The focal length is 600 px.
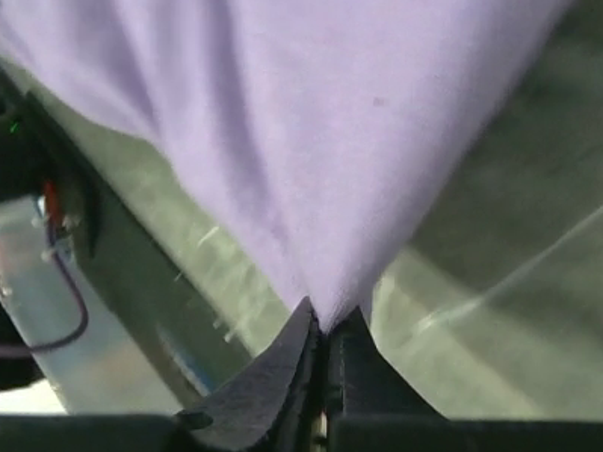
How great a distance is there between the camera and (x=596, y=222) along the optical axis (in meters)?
0.133

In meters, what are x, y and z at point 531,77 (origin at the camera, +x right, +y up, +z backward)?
(0.054, 0.035, -0.135)

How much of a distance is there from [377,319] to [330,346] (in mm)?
108

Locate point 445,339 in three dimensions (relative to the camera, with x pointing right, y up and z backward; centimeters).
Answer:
(4.7, -3.7, -18.9)

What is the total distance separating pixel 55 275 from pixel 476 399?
1.711 feet

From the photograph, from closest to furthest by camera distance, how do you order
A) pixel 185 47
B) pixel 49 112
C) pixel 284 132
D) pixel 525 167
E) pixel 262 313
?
pixel 525 167, pixel 284 132, pixel 185 47, pixel 262 313, pixel 49 112

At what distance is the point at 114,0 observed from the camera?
0.209 metres

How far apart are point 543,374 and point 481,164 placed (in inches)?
2.42

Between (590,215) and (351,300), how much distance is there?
0.059 meters

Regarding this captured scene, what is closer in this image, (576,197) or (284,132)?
(576,197)

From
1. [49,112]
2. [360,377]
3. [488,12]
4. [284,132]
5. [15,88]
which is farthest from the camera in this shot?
[15,88]

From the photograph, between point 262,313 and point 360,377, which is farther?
point 262,313

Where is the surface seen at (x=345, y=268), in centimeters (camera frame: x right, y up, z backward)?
(1.1, -1.0, -14.3)

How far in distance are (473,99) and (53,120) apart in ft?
1.264

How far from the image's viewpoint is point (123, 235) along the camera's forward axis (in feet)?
1.329

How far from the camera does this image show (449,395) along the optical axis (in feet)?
0.643

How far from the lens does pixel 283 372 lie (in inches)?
3.71

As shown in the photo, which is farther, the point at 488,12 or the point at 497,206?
the point at 497,206

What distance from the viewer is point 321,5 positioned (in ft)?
0.504

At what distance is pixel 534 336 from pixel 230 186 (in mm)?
98

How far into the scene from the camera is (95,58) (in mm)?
212

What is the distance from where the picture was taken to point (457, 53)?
128 mm

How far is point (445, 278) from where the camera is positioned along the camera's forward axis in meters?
0.180
